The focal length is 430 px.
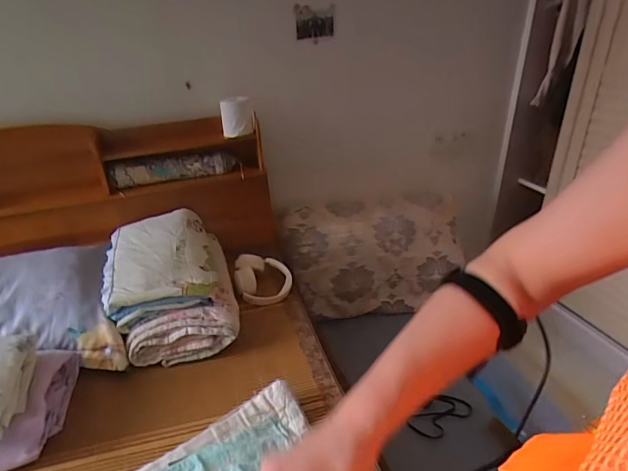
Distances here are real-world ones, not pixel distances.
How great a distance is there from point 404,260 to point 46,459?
1234mm

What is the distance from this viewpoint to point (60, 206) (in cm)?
120.7

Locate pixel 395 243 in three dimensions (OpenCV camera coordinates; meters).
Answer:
(0.297, 0.030, 1.617)

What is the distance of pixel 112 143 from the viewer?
3.922ft

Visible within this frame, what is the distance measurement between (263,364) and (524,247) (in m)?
0.794

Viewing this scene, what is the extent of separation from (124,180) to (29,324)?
0.491 meters

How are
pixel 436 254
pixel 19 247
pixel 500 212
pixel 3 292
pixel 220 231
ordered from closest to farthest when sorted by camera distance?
pixel 3 292, pixel 19 247, pixel 220 231, pixel 436 254, pixel 500 212

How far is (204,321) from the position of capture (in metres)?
0.987

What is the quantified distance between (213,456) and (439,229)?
116.3cm

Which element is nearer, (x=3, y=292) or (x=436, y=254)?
(x=3, y=292)

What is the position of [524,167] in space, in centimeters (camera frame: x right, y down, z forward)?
(87.1, -28.1, 185.7)

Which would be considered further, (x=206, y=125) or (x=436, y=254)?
(x=436, y=254)

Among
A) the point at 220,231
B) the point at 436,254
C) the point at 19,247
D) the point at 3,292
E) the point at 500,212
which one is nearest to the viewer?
the point at 3,292

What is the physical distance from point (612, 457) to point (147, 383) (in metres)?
0.897

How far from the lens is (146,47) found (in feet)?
3.352

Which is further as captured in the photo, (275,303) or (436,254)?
(436,254)

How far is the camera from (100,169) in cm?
120.0

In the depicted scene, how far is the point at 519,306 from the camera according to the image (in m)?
0.390

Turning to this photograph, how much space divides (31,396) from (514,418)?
3.950 feet

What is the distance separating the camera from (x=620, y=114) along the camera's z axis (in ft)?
4.932

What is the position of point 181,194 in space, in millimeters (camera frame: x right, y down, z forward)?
(-422, -131, 1319)

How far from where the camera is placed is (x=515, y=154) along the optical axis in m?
1.833

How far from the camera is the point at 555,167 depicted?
161.7 centimetres
